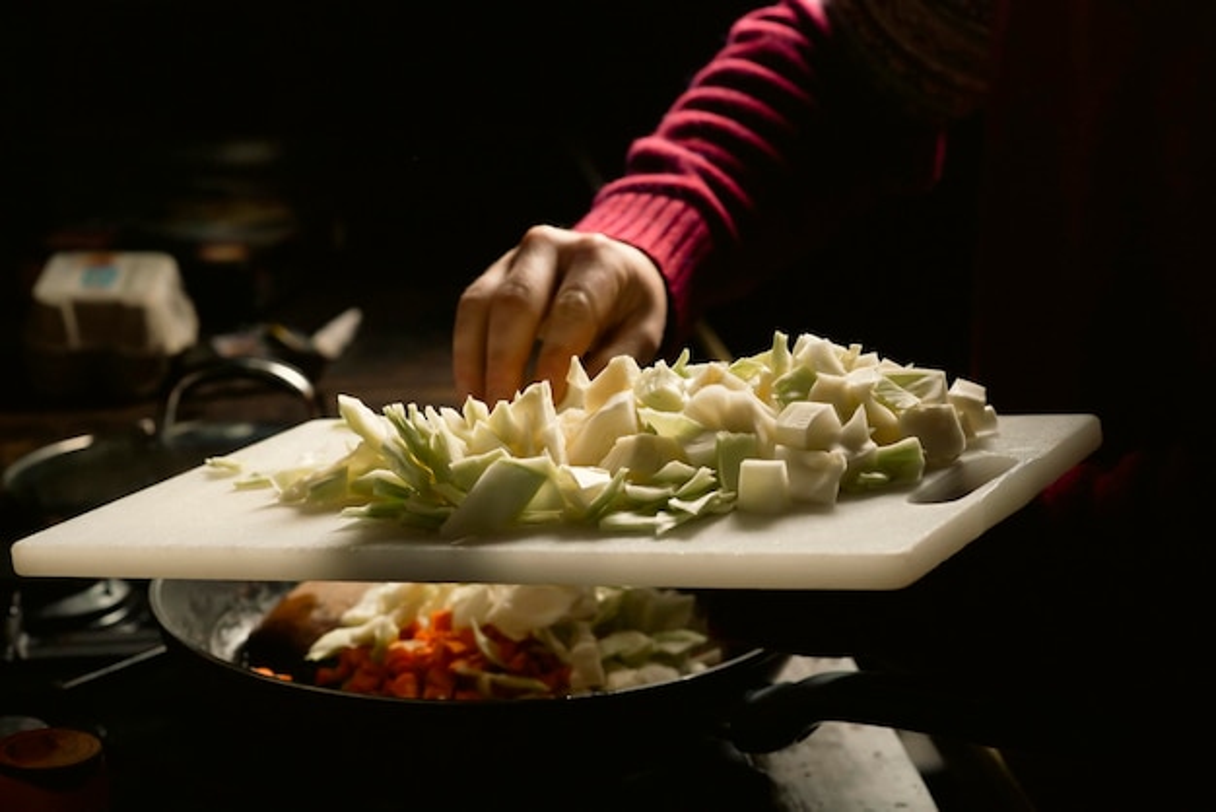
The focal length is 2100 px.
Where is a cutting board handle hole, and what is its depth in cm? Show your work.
Pixel: (962, 478)
Opposite edges: (908, 500), (1014, 457)
Size in the image = √((1014 − 908)² + (500 − 457)²) = 114 px
Actual size ≈ 5.3 cm
Depth = focal length × actual size ÷ size in the image = 2100 × 5.3 ÷ 114 = 97.6 cm
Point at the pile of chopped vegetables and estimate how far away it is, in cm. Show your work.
Pixel: (647, 443)
Opposite edges: (210, 461), (991, 408)
Size in the image = √((991 − 210)² + (461 − 408)²) = 783 px
Actual size ≈ 35.5 cm
Depth = focal length × actual size ÷ size in the image = 2100 × 35.5 ÷ 783 = 95.2 cm
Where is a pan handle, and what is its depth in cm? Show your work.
Pixel: (906, 713)
Opposite edges: (739, 710), (1100, 721)
Size in the image = √((1100 − 739)² + (721 − 710)²) = 361 px
Actual size ≈ 15.2 cm
Depth = focal length × actual size ÷ size in the image = 2100 × 15.2 ÷ 361 = 88.4 cm
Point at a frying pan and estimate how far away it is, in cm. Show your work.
Pixel: (624, 711)
Opposite edges: (173, 649), (1090, 735)
Size in the image = √((1090 − 173)² + (735 − 649)²) = 921 px
Actual size ≈ 40.8 cm
Depth = focal length × actual size ÷ size in the image = 2100 × 40.8 ÷ 921 = 93.0 cm
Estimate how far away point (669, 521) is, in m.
0.907
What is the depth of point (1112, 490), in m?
0.951
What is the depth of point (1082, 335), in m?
1.110
